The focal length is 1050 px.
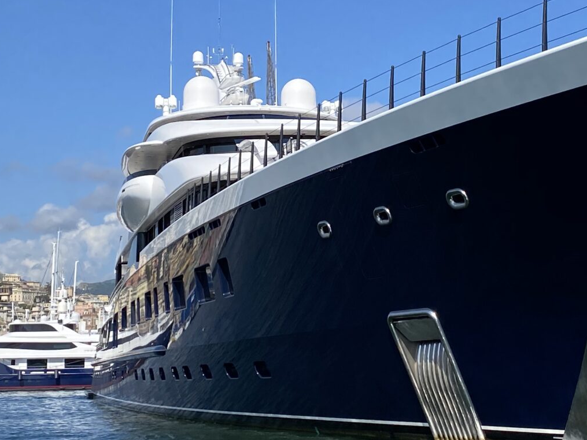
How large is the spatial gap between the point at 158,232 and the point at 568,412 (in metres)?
14.5

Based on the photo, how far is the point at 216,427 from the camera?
20.4 meters

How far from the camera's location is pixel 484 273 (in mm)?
13661

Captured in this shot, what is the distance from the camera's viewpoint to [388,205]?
14513 millimetres

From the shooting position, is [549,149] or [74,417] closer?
[549,149]

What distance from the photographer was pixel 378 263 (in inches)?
583

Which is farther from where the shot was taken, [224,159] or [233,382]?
[224,159]

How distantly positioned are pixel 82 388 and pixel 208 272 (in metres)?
51.0

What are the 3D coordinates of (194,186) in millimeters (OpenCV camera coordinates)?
(-2181, -740, 22980)

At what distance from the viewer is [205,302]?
20025 mm

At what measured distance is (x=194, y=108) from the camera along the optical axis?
2668 centimetres

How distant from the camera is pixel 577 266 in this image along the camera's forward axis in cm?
1311

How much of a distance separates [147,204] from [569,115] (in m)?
15.0

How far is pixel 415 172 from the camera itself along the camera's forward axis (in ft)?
46.3

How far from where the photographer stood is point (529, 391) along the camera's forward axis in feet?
45.0

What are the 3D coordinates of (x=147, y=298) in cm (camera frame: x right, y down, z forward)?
(-357, 192, 2581)

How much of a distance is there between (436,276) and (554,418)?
239 cm

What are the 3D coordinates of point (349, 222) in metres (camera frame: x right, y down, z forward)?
(0.82, 0.04, 15.19)

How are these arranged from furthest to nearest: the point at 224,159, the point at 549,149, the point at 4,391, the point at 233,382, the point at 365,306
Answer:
the point at 4,391 > the point at 224,159 > the point at 233,382 > the point at 365,306 > the point at 549,149

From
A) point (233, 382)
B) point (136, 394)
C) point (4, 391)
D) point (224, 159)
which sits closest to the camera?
point (233, 382)

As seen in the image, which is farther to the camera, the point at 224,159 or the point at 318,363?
the point at 224,159

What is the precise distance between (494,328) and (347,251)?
257 cm

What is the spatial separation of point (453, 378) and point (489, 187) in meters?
2.77
